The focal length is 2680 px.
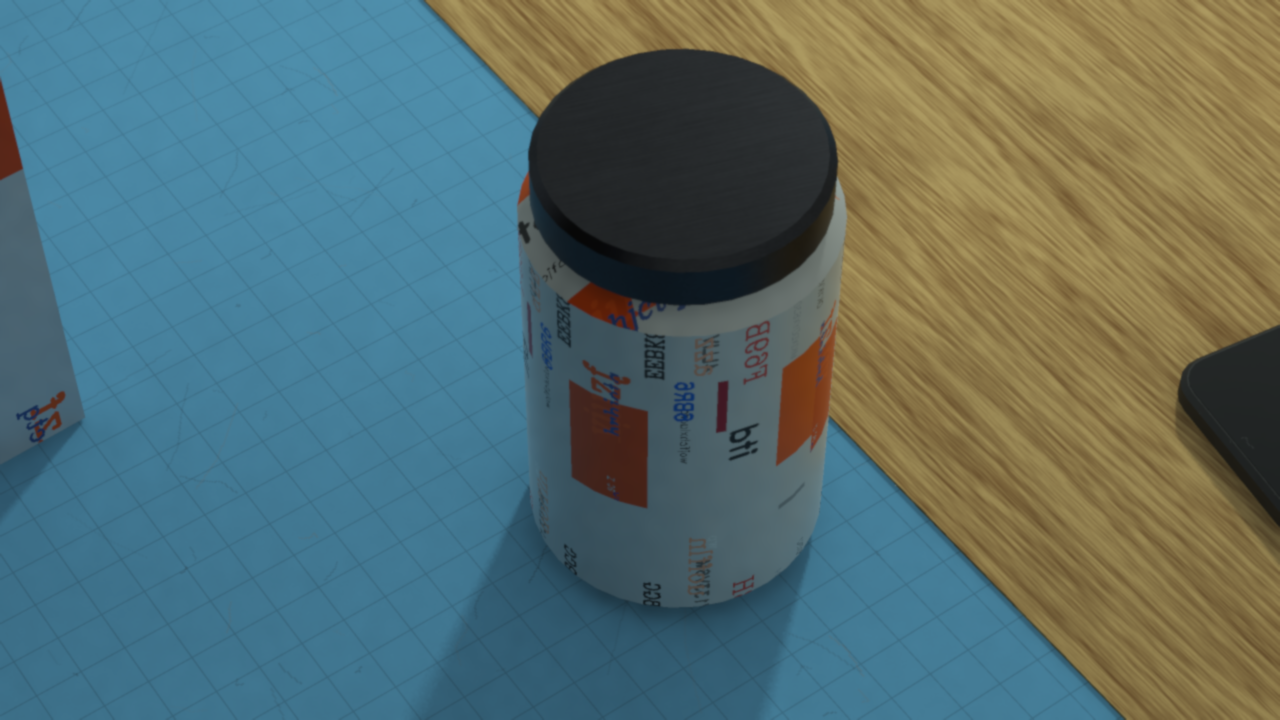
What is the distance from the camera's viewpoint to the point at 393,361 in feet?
2.413

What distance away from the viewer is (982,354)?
73.6 cm

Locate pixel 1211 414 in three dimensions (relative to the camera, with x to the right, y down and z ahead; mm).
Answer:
(152, 14, 713)

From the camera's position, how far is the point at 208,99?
800 millimetres

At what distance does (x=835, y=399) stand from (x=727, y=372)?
4.87 inches

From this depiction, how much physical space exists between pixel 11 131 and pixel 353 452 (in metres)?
0.133

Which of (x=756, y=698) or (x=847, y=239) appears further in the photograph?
(x=847, y=239)

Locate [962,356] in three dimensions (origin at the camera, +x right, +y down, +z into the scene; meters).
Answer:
(0.088, -0.001, 0.736)

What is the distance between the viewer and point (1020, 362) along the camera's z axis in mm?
734

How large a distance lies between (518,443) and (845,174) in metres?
0.135

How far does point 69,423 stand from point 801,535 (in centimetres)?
19.9

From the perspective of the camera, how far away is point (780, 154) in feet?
1.980

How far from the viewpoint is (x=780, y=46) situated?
81.4 centimetres

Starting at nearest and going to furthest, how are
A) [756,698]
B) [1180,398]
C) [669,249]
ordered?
1. [669,249]
2. [756,698]
3. [1180,398]

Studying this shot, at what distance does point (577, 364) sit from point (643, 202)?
0.147ft

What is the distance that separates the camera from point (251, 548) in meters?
0.695

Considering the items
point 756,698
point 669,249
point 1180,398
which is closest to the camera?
point 669,249

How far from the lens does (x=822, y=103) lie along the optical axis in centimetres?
79.8

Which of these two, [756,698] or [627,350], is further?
[756,698]

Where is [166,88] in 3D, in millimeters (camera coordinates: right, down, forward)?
(-142, -81, 803)

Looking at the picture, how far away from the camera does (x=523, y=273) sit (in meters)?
0.620
